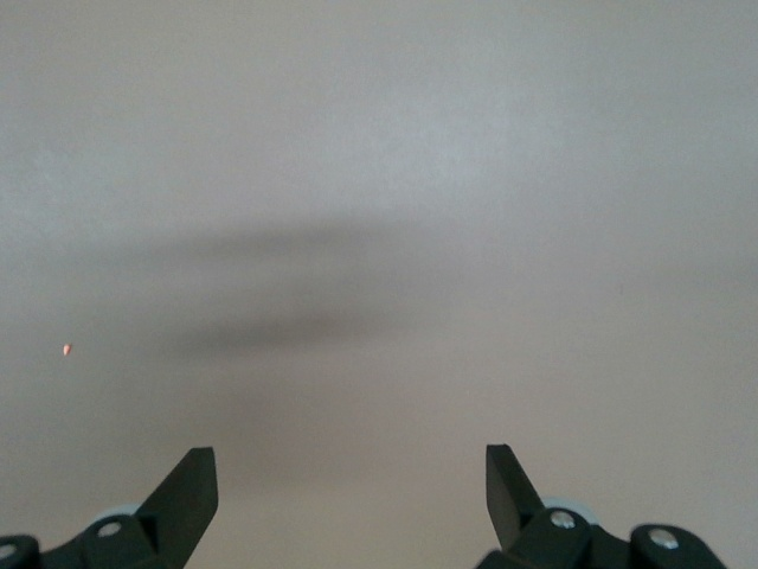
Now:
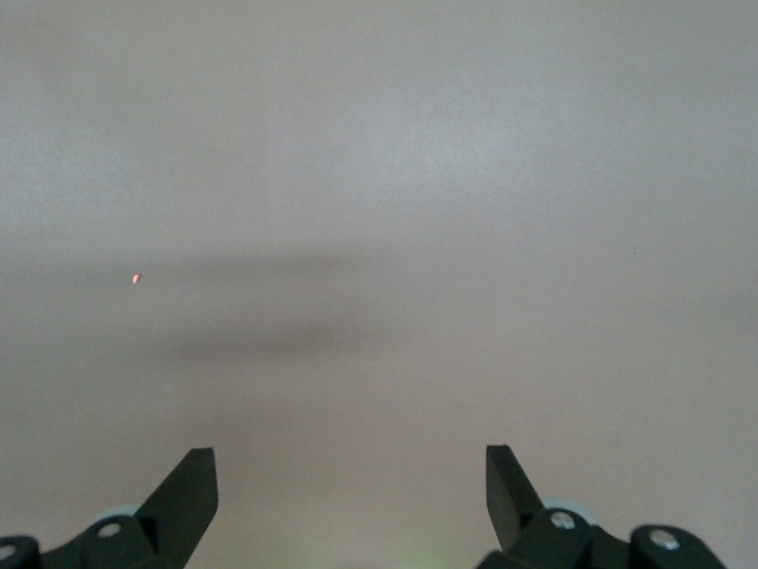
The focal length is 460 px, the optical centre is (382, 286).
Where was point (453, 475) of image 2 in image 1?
[433, 542]
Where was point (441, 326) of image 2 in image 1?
[409, 385]
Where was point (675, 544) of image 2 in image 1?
on the gripper
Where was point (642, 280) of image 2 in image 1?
[630, 323]
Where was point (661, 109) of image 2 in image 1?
[642, 135]
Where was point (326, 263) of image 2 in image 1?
[277, 325]
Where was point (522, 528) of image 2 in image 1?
on the gripper
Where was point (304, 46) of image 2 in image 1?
[234, 87]
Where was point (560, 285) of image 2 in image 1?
[539, 333]
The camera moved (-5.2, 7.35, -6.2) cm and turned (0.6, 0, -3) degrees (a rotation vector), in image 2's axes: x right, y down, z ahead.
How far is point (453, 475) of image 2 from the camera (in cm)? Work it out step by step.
Match in image 1: (433, 542)
Lens distortion: small
With the camera's turn undone = (433, 542) rotated by (-0.6, 0, 3) degrees = (420, 551)
Disparity in y = 551 − 475 = 76 px
Pixels from centre = 551 − 286 = 265 px
Depth = (focal length × move down − pixels from centre × move ahead) ÷ disparity = (460 × 7.35 − 265 × (-6.2)) ÷ 76 = (3381 − (-1643)) ÷ 76 = 5024 ÷ 76 = 66.1 cm
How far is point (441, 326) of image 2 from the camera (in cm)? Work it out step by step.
Match in image 1: (409, 385)
Lens distortion: small
With the camera's turn undone = (409, 385) rotated by (-0.6, 0, 3) degrees = (404, 391)
Disparity in y = 391 − 326 = 65 px
Pixels from centre = 391 − 286 = 105 px
Depth = (focal length × move down − pixels from centre × move ahead) ÷ disparity = (460 × 7.35 − 105 × (-6.2)) ÷ 65 = (3381 − (-651)) ÷ 65 = 4032 ÷ 65 = 62.0 cm
